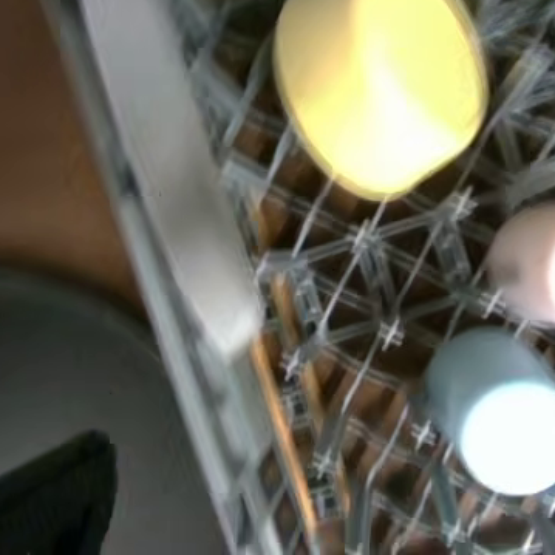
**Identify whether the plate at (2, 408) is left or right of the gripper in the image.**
left

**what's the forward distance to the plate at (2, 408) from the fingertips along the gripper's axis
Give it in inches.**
about 8.5 in

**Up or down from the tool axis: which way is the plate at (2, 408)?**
down

